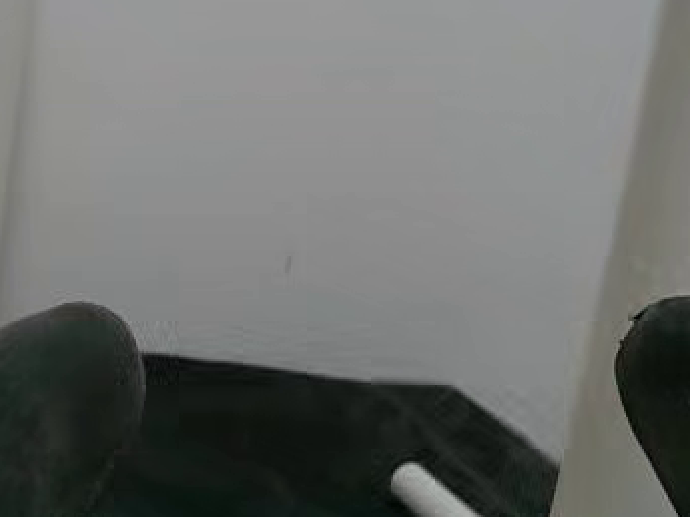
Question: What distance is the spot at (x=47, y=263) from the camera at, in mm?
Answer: approximately 477 mm

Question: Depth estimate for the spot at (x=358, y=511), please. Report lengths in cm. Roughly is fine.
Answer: approximately 49 cm

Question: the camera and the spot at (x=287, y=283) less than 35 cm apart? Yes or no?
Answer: no

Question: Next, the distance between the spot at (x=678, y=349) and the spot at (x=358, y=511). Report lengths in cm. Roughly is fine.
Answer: approximately 43 cm

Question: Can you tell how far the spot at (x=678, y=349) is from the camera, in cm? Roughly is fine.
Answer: approximately 9 cm

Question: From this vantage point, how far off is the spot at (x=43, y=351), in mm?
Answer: approximately 79 mm

